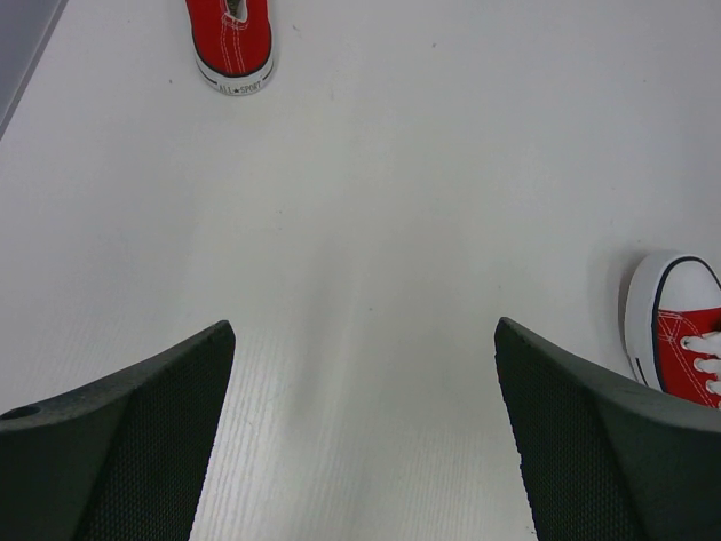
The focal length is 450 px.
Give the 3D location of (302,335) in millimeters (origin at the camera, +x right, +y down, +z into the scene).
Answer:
(-43, 49, 336)

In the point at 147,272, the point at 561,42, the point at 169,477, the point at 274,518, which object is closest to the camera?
the point at 169,477

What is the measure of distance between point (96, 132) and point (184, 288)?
0.15 metres

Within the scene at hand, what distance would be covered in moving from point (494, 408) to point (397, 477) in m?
0.09

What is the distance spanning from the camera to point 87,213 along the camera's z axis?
0.34 meters

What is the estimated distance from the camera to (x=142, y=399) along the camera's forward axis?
9.0 centimetres

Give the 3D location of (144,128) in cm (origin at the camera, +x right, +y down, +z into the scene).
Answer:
(-17.5, -11.5, 36.5)

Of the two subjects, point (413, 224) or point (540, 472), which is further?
point (413, 224)

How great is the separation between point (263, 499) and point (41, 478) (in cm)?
27.4

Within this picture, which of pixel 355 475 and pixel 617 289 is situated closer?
pixel 355 475

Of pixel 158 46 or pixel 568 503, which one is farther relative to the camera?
pixel 158 46

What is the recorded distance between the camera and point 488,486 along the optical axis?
0.32 meters

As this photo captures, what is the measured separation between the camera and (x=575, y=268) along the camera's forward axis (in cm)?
37.4

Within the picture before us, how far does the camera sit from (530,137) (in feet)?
1.32

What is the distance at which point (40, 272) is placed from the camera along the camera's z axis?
32.7cm

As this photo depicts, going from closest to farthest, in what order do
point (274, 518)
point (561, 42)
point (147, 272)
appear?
1. point (274, 518)
2. point (147, 272)
3. point (561, 42)

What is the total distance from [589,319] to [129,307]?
14.13 inches

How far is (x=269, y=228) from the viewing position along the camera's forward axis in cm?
35.4

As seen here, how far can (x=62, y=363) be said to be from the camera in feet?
1.03

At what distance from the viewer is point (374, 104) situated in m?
0.39

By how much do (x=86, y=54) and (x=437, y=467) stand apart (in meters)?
0.44

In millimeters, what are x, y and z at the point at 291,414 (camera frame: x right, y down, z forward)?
(-50, 103, 321)

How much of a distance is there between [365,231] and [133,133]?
20.4cm
